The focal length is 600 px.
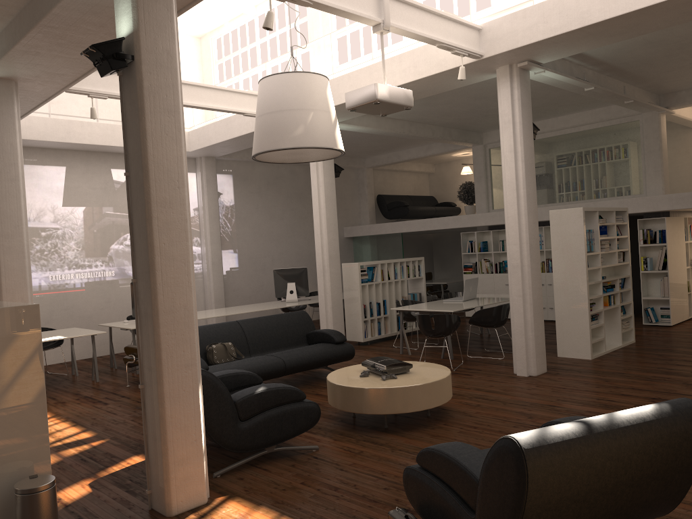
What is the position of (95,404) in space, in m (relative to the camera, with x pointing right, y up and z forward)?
(-4.00, -2.32, 9.58)

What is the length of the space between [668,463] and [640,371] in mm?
6464

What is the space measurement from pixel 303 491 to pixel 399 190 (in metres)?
17.8

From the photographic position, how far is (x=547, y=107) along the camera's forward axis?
1439 centimetres

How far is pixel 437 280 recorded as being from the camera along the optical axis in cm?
2062

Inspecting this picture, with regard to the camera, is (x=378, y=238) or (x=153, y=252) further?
(x=378, y=238)

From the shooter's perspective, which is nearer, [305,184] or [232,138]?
[232,138]

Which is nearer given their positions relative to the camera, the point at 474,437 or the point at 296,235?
the point at 474,437

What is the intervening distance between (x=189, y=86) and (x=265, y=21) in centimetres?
510

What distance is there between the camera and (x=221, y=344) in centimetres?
955

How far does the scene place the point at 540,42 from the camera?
8.55m

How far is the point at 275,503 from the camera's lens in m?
5.35

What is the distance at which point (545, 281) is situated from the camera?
15694 mm

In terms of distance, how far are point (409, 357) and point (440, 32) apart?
6228mm

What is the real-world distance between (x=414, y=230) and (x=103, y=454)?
1262cm

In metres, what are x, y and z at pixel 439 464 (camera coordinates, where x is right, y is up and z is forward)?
(0.64, -1.40, 4.10)

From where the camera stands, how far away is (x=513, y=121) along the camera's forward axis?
9.56 metres

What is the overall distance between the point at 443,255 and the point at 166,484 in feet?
62.8

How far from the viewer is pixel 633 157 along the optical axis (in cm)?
1455

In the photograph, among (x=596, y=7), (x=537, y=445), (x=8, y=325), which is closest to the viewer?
(x=537, y=445)

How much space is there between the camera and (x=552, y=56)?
9.26 metres

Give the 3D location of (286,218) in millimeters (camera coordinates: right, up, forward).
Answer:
(-1868, 1277, 18723)

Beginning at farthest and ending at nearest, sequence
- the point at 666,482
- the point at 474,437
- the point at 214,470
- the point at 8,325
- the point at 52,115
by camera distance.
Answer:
the point at 52,115, the point at 474,437, the point at 214,470, the point at 8,325, the point at 666,482
